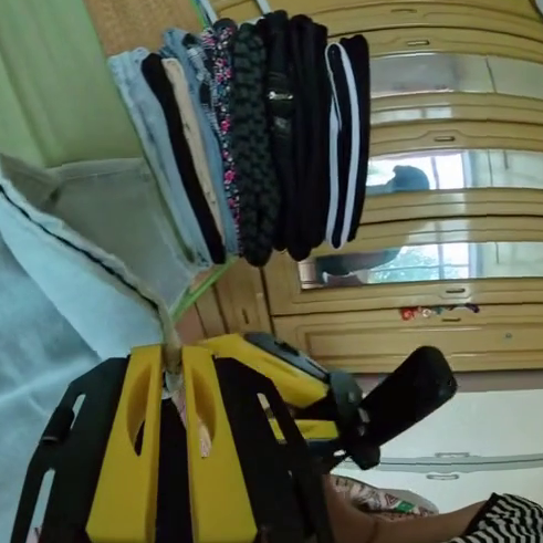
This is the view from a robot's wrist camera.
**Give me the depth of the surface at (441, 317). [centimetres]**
Approximately 171.5 centimetres.

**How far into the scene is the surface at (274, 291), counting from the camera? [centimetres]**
Approximately 182.5 centimetres.

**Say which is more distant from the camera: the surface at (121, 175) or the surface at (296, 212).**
The surface at (296, 212).

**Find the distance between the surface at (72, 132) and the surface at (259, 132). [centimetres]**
Approximately 32.0 centimetres.

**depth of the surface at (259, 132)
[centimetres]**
Approximately 57.0 centimetres.

